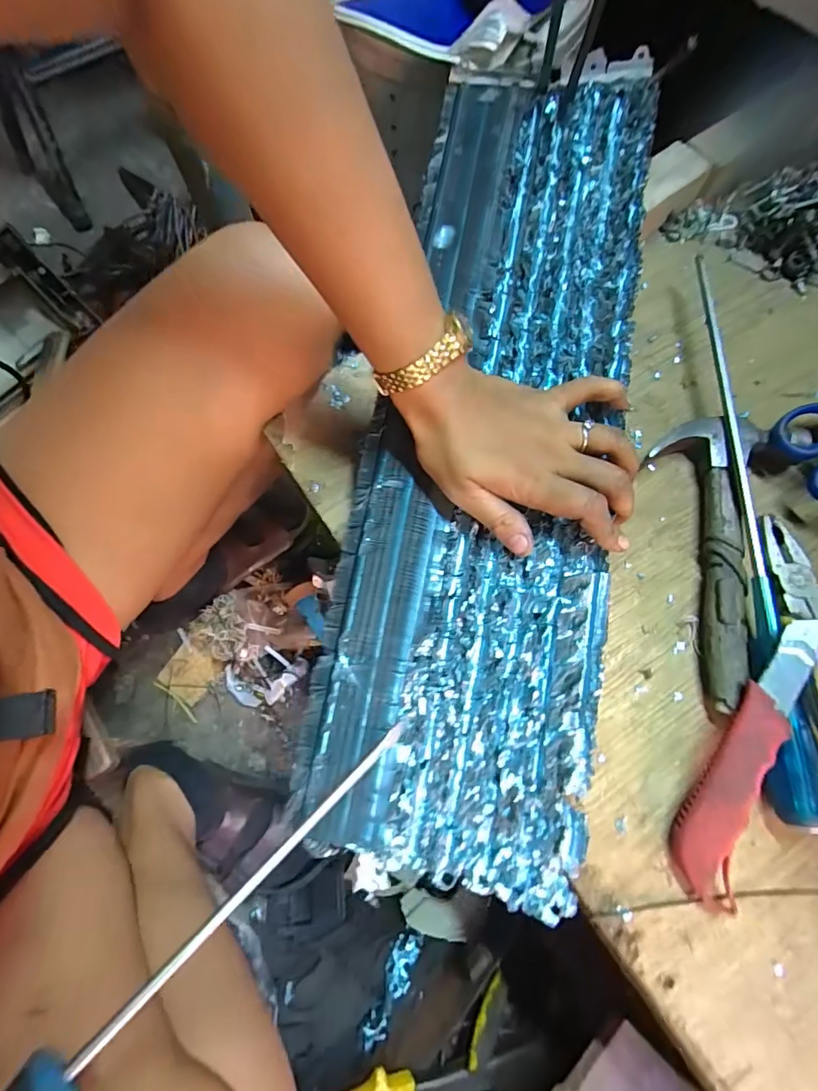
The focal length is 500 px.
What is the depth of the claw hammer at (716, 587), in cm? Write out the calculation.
Edges: (680, 426), (732, 712)
Real size across the line of sight ≈ 19.2 cm
Apparent size = √((732 − 680)² + (712 − 426)²) = 291 px
Distance = focal length × real size ÷ apparent size = 500 × 19.2 ÷ 291 = 33.0 cm
